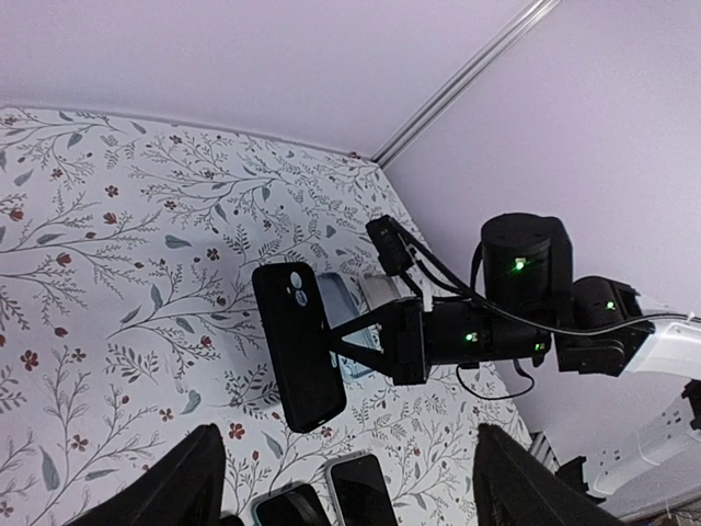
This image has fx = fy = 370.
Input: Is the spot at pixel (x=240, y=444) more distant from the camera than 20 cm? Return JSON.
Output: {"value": true}
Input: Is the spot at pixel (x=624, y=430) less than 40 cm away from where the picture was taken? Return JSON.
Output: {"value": false}
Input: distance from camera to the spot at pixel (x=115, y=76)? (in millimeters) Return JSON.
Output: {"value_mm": 391}
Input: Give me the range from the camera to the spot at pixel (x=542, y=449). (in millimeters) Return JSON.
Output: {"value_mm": 632}
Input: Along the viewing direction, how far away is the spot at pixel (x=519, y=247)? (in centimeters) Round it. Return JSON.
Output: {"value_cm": 24}
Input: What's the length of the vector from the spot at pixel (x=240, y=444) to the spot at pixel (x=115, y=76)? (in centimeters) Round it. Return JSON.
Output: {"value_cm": 47}
